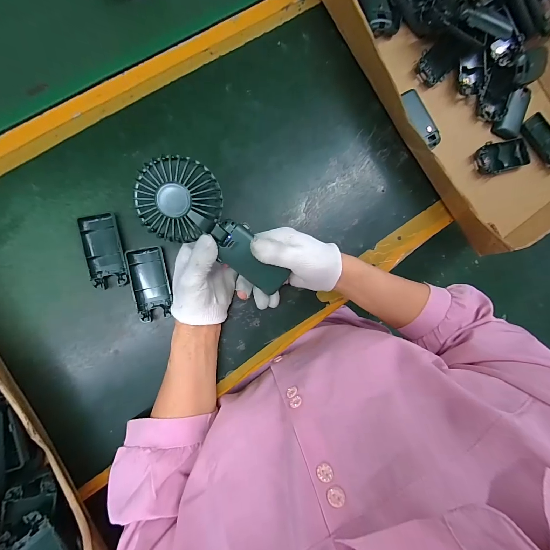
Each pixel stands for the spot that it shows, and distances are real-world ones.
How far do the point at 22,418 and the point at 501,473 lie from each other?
17.18 inches

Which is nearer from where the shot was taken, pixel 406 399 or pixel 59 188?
pixel 406 399

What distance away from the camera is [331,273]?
29.9 centimetres

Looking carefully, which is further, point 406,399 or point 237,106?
point 237,106

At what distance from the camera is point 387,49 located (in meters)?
0.415

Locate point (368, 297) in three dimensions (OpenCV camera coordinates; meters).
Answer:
(0.116, 0.029, 0.327)

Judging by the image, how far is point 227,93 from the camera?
0.374 m

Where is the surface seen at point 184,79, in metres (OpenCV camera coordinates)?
(-0.126, -0.271, 0.364)

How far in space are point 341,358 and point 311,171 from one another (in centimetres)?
26.8

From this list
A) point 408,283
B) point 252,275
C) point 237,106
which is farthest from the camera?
point 237,106

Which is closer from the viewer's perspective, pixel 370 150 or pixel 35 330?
pixel 35 330

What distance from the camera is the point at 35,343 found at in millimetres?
327

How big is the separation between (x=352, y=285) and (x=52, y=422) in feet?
1.342

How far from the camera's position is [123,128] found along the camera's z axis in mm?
349

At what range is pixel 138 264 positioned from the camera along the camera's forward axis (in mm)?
336

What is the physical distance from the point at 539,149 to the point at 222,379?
625mm

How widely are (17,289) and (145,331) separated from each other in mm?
160

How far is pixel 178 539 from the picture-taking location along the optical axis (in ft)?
0.737

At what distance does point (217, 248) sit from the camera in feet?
0.904

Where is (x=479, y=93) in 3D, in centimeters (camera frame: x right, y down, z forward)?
(32.5, -28.9, 41.7)

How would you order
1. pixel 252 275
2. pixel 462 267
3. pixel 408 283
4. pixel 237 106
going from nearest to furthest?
pixel 252 275
pixel 408 283
pixel 237 106
pixel 462 267

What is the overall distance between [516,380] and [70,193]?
0.520 meters

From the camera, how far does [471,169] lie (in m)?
0.425
